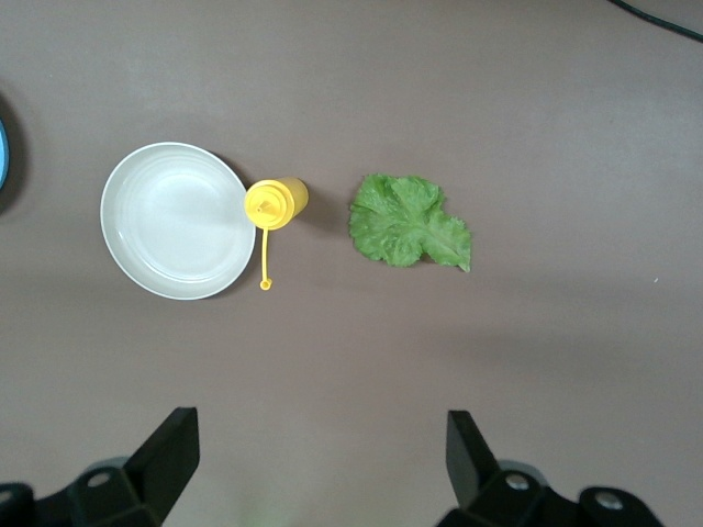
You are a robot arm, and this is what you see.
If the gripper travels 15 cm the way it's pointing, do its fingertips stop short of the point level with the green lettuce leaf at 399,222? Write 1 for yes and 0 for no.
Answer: 1
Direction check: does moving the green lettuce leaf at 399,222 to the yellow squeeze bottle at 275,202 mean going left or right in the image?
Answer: Left.
